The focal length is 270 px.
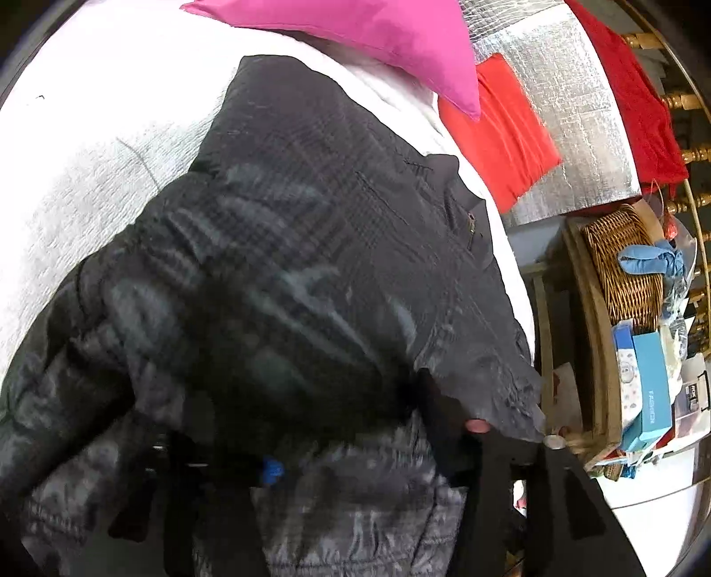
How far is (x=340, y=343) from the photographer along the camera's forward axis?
0.107 meters

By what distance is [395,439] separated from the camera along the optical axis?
0.375 feet

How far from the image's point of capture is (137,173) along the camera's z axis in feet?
0.248

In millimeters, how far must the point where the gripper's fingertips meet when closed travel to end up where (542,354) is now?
992

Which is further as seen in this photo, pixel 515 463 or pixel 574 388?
pixel 574 388

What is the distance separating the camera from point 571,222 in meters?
0.757

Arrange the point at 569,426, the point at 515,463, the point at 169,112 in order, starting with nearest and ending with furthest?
the point at 515,463 → the point at 169,112 → the point at 569,426

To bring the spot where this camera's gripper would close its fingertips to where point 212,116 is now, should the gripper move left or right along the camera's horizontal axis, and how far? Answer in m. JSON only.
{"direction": "left", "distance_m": 0.076}

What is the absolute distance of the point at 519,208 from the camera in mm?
810

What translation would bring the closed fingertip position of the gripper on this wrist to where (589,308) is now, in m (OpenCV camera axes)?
(0.692, -0.023, 0.460)

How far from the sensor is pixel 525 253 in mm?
978

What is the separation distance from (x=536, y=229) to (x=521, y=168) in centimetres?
38.3

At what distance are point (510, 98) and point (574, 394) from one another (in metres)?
0.940

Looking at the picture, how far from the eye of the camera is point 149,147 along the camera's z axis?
7.9 cm

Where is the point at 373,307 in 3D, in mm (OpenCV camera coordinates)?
(8, 1, 119)

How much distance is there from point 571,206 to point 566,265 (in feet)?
0.832

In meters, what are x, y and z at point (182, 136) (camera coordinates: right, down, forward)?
(-0.082, -0.079, 0.092)

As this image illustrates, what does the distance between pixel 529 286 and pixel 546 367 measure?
387mm

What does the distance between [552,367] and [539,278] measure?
0.405m

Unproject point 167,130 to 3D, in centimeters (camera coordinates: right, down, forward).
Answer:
(-8.7, -8.1, 8.5)

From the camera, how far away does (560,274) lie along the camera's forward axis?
89.2cm

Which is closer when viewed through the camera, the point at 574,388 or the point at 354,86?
the point at 354,86

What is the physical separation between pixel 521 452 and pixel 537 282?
1.201 m

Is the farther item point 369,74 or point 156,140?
point 369,74

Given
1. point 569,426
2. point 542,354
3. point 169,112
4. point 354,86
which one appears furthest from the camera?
point 542,354

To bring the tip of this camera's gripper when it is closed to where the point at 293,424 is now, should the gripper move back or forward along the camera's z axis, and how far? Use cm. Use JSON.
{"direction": "back", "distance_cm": 4.2}

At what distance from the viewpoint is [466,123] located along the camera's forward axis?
0.492 meters
